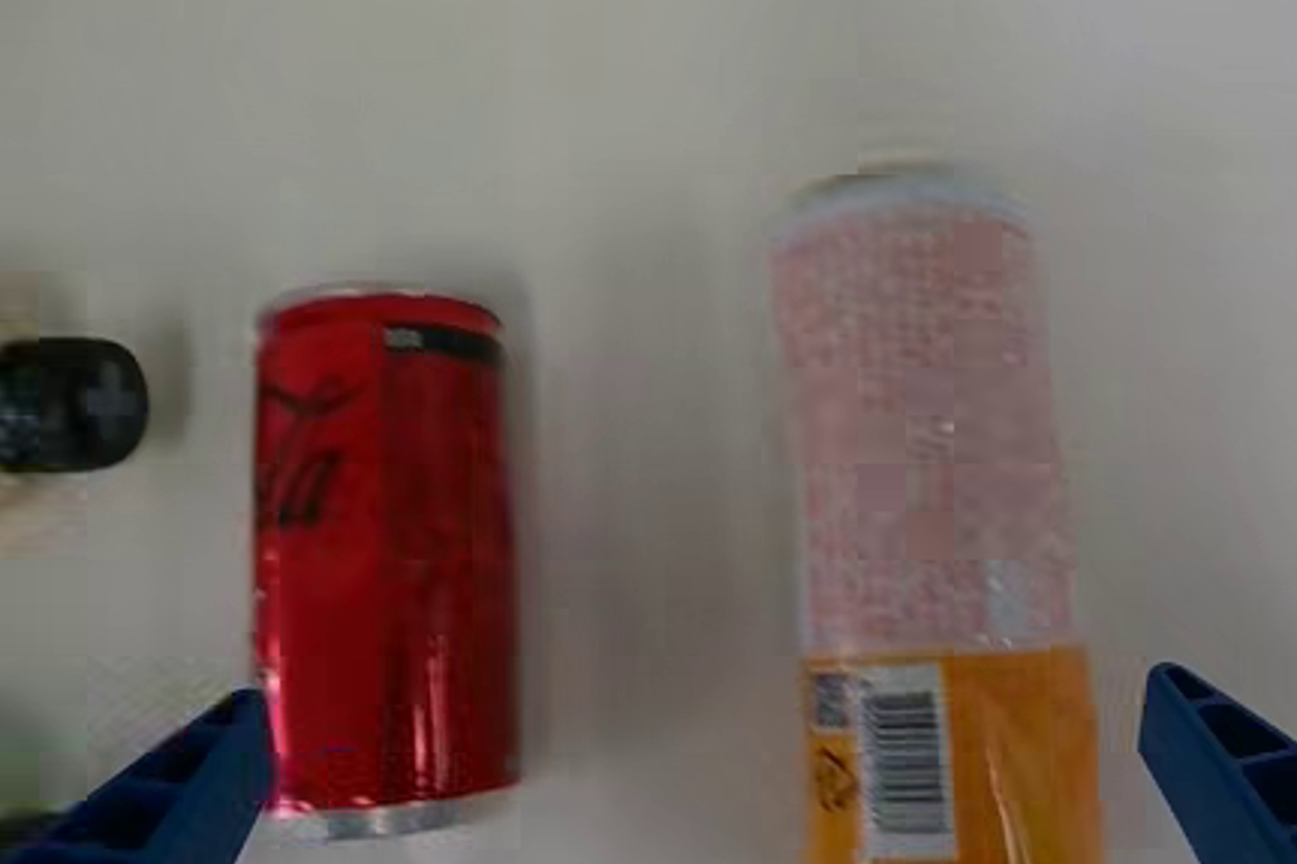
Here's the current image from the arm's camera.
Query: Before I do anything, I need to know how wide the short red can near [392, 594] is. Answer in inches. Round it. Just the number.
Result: 2
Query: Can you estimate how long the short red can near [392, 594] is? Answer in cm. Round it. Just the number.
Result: 10
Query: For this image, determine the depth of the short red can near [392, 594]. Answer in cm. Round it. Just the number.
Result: 22
